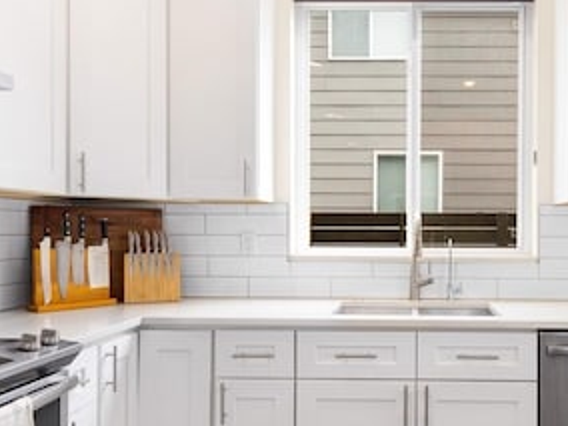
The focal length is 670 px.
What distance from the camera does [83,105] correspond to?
2733 mm

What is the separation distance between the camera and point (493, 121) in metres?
3.17

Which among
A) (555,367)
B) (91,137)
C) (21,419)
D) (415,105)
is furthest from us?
(415,105)

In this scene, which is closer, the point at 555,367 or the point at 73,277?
the point at 555,367

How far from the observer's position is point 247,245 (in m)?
3.22

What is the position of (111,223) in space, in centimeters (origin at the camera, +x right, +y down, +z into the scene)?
(-73, 5, 310)

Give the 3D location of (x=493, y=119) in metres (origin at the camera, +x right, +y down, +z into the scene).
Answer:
(1.02, -0.46, 3.17)

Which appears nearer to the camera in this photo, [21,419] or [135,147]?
[21,419]

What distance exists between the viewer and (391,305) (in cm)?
299

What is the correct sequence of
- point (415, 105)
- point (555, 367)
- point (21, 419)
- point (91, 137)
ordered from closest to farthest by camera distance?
point (21, 419) → point (555, 367) → point (91, 137) → point (415, 105)

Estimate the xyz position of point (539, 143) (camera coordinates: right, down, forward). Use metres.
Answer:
(1.18, -0.33, 2.98)

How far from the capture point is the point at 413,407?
7.96 ft

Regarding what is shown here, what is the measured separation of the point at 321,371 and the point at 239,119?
1.10 metres

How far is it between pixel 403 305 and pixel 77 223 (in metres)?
1.44

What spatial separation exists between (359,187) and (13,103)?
1.56 metres

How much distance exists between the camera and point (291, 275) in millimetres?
3180

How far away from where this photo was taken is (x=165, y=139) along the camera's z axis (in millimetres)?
2921

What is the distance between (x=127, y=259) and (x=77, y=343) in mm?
911

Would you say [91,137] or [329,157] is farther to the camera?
[329,157]

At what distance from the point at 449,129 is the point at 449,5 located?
0.59 meters

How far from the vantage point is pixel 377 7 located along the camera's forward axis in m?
3.26

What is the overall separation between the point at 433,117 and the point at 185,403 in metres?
1.73

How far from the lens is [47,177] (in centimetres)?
255
